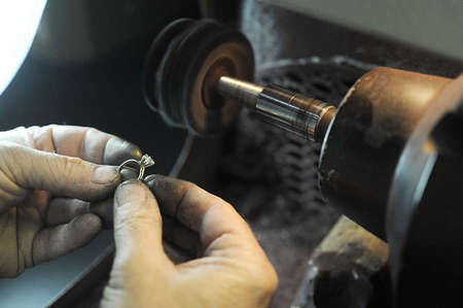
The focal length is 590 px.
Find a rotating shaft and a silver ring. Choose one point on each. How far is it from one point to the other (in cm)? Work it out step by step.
Rotating shaft: pixel (281, 107), depth ≈ 40.8 cm
Silver ring: pixel (139, 164), depth ≈ 38.4 cm
Offset across the image ≈ 10.1 cm
Depth offset = 40.8 - 38.4 = 2.4 cm
Distance = √(offset across the image² + depth offset²) = √(10.1² + 2.4²) = 10.4 cm
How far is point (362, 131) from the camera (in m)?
0.325
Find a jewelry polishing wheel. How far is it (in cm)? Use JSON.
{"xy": [196, 74], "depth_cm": 45.1}
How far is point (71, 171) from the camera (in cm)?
37.8
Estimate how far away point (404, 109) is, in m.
0.315
